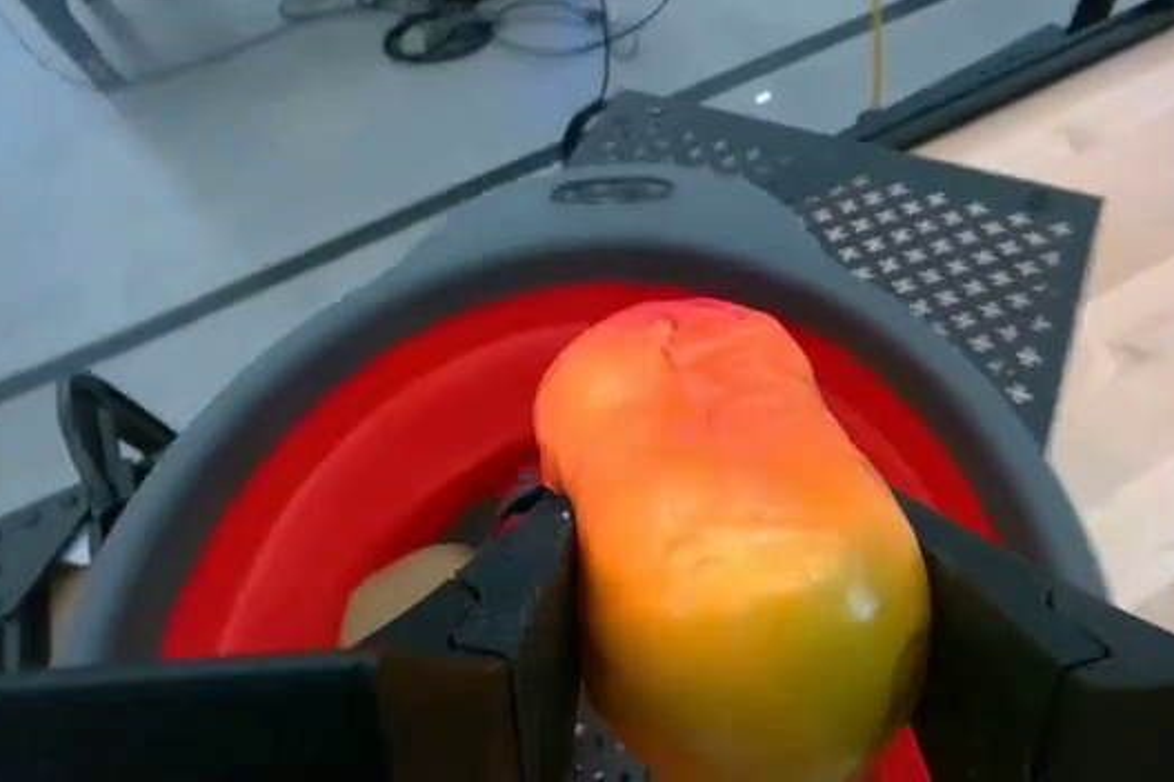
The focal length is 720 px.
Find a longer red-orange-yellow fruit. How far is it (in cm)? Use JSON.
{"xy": [757, 578], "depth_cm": 7.6}
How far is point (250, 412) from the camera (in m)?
0.17
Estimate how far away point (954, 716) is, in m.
0.08
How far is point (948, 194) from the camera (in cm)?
29.7
